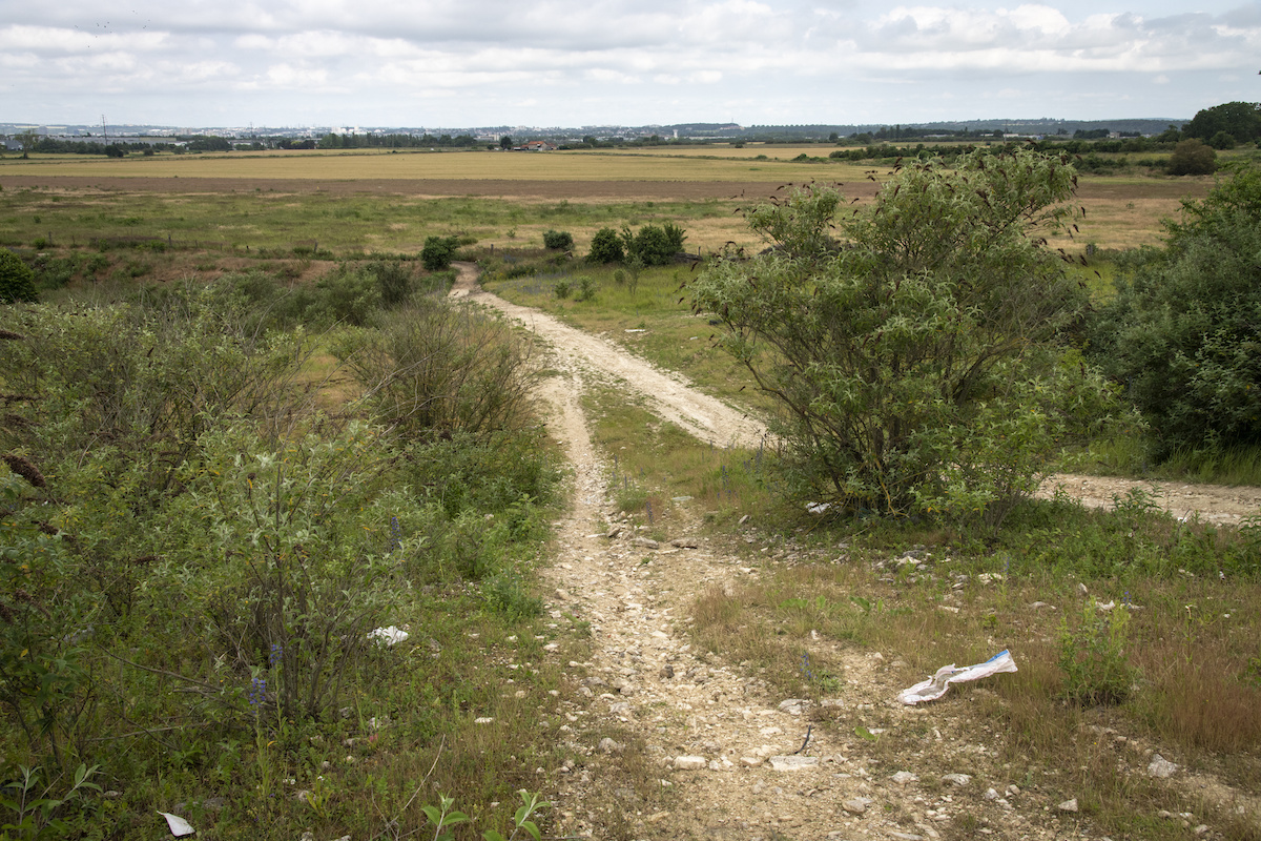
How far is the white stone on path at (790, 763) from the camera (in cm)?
475.0
